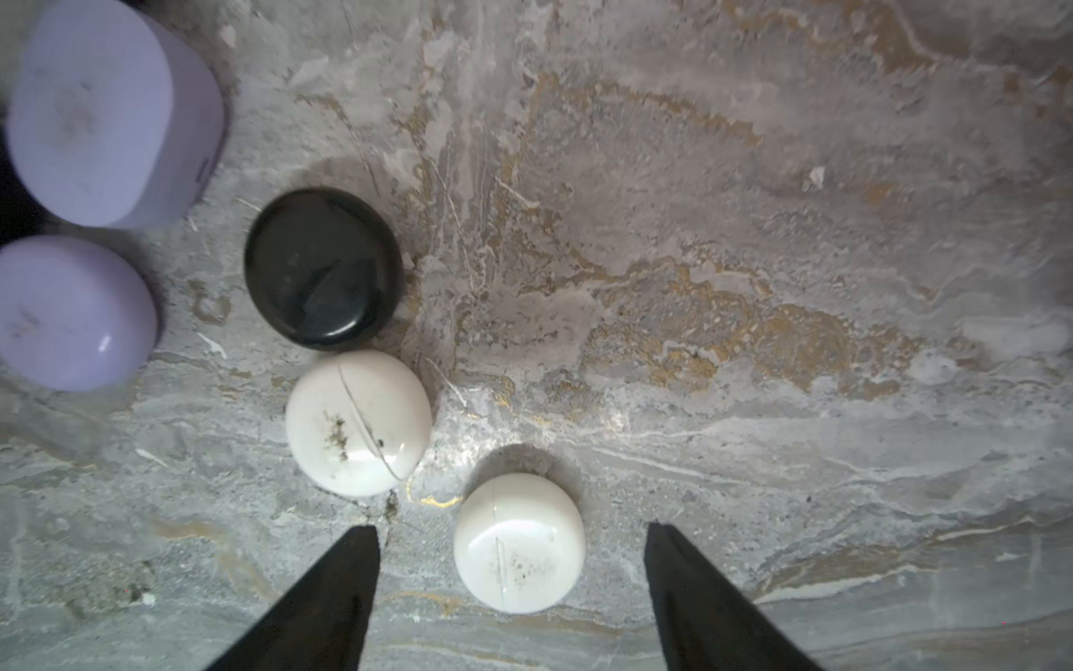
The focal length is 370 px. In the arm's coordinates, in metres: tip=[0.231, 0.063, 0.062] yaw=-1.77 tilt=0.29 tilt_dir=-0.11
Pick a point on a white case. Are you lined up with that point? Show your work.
White case: pixel (517, 543)
Going straight down, the gripper lands at: (521, 446)
Offset right in the image ≈ -0.001 m
Offset up in the image ≈ -0.026 m
Image right, in the arm's axes = (cos(yaw), sin(yaw)) = (cos(-1.77), sin(-1.77)) = (-0.198, -0.980)
Image up, in the arm's axes = (-sin(yaw), cos(yaw)) = (0.980, -0.198)
Move = offset right × image right + offset up × image up = -0.001 × (-0.198, -0.980) + (-0.026) × (0.980, -0.198) = (-0.025, 0.006) m
New position = tip + move = (0.231, 0.063) + (-0.025, 0.006) = (0.206, 0.069) m
Distance to move = √((-0.025)² + 0.006²) = 0.026 m
Lined up (within 0.02 m)? 0.026 ≥ 0.02, so no
